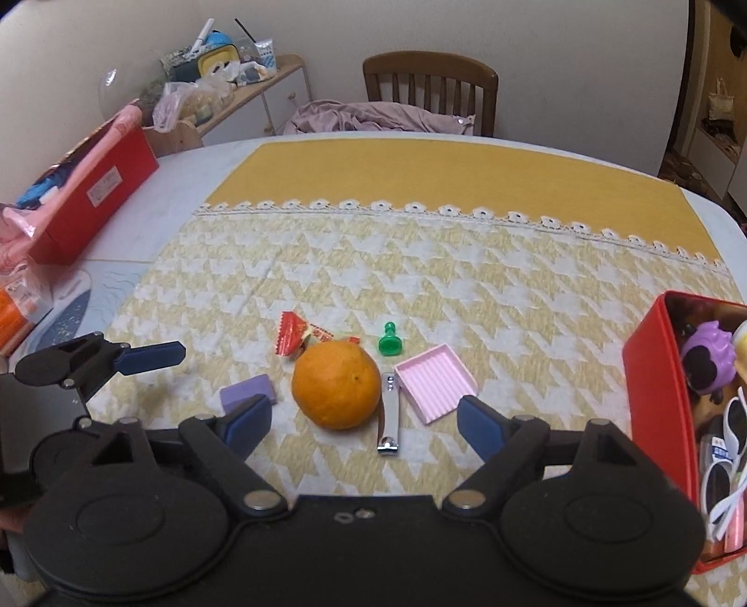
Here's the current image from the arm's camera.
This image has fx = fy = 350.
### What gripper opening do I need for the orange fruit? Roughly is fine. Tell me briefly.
Around 51 mm, I'd say.

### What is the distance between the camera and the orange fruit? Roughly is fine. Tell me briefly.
183 mm from the camera.

